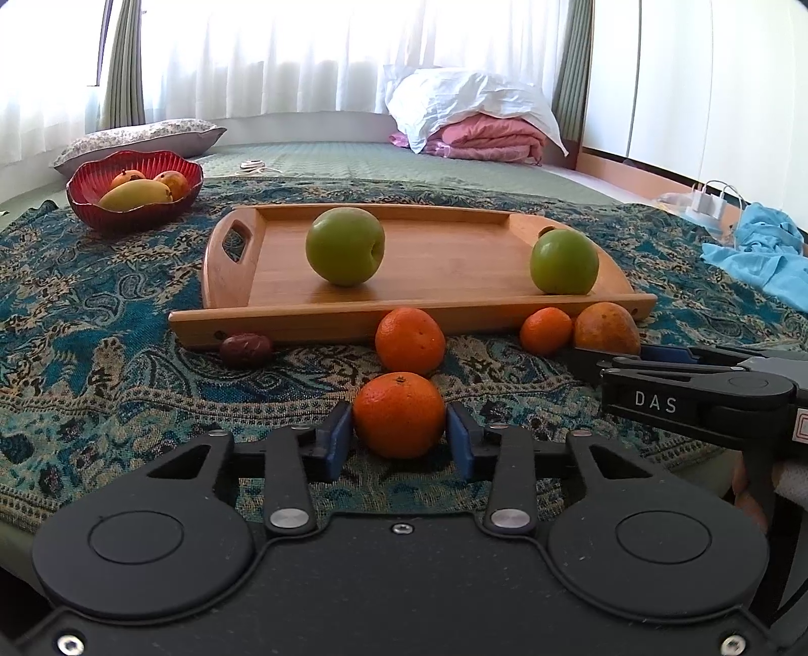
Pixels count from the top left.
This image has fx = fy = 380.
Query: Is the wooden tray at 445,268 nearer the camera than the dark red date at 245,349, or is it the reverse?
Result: The dark red date is nearer.
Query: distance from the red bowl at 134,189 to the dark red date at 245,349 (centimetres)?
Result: About 37 centimetres.
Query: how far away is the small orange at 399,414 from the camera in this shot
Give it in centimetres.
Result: Maybe 14 centimetres.
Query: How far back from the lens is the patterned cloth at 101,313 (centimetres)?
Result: I'd say 23 centimetres.
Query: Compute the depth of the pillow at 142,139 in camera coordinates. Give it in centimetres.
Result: Somewhere near 97 centimetres.
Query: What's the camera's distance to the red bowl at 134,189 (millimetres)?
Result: The red bowl at 134,189 sits about 380 millimetres away.
